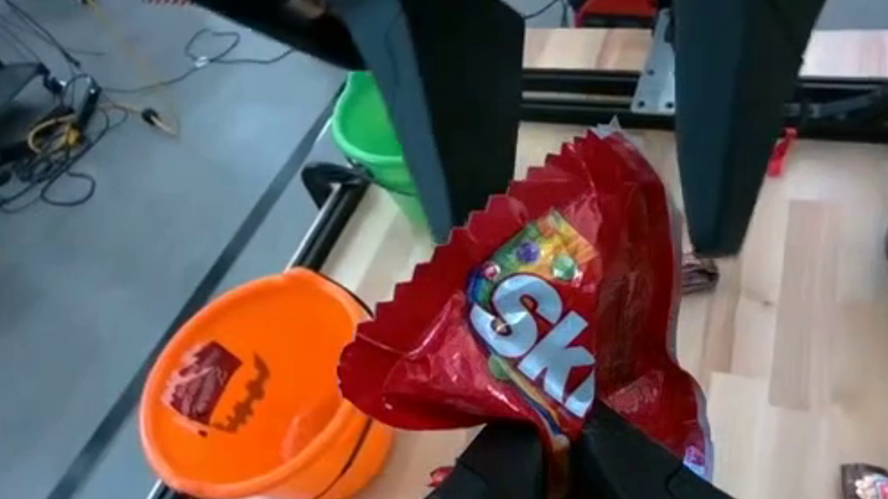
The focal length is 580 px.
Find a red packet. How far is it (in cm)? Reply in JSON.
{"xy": [521, 334], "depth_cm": 9.2}
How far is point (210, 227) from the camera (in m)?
2.005
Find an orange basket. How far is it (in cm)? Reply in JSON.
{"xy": [253, 431], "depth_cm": 48.1}
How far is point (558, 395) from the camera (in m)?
0.091
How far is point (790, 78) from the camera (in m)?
0.087
